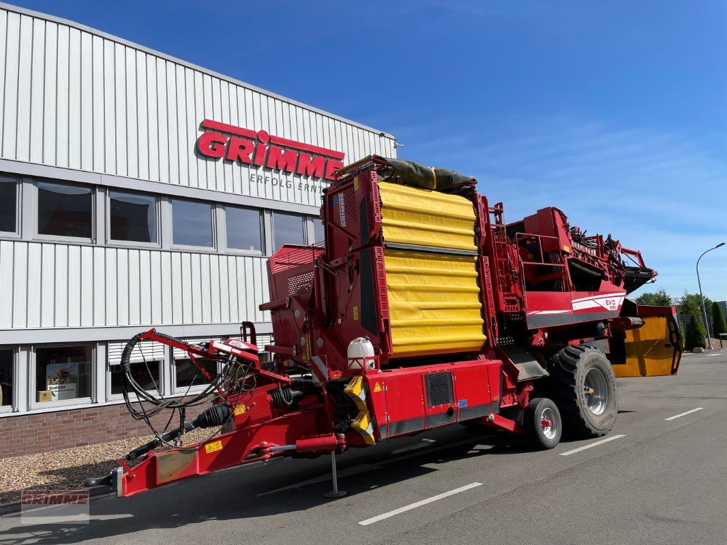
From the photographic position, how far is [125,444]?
1007 centimetres

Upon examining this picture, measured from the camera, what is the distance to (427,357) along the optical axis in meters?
6.80

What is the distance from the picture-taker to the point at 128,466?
16.8 feet

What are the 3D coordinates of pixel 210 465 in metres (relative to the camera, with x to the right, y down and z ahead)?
(-1.48, 1.87, 5.22)

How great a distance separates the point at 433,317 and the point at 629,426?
4.79 m

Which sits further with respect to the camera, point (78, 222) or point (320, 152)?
point (320, 152)

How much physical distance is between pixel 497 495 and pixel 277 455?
2.28 m

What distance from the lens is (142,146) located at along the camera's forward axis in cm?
1161

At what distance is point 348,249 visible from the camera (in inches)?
252

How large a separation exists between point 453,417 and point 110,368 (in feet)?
24.3

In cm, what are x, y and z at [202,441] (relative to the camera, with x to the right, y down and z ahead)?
(-158, 167, 531)

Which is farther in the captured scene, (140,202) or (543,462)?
(140,202)

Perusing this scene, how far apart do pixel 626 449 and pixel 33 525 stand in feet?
23.6

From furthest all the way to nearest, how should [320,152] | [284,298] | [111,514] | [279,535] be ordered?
1. [320,152]
2. [284,298]
3. [111,514]
4. [279,535]

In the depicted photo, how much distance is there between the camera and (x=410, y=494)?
5754 mm

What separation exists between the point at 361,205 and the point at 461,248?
1564 mm

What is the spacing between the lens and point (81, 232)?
1062 centimetres

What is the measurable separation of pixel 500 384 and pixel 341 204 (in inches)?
122

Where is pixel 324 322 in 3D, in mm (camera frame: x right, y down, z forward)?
(-476, 619, 6660)

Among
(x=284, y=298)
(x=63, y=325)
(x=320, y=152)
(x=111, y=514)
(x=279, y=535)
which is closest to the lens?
(x=279, y=535)

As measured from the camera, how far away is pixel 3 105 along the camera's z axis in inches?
389

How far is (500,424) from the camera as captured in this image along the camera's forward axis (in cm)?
716

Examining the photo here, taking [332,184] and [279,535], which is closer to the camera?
[279,535]
